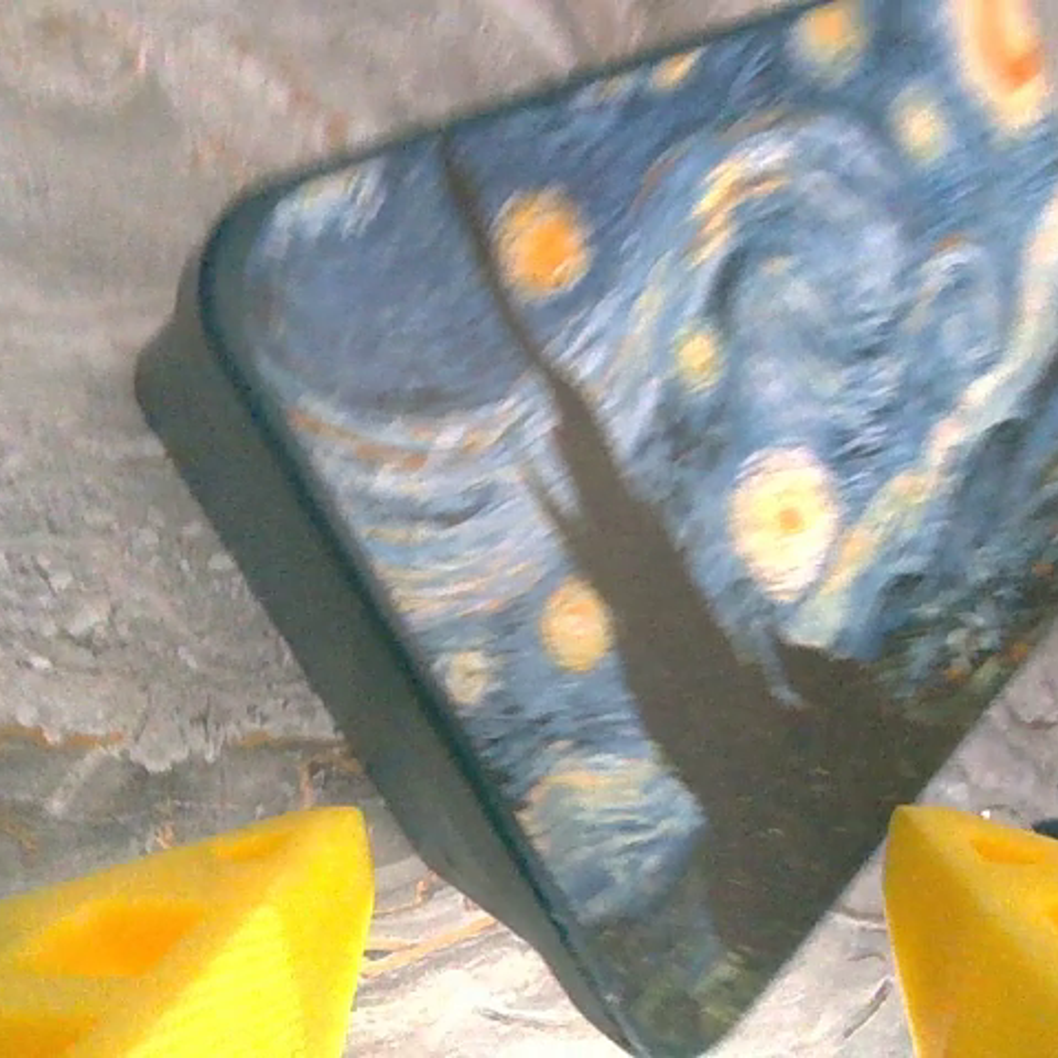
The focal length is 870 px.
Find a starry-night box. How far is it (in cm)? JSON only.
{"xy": [693, 486], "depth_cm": 12.1}
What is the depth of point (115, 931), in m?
0.07
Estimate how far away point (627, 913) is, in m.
0.12
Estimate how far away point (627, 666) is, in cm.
11.4
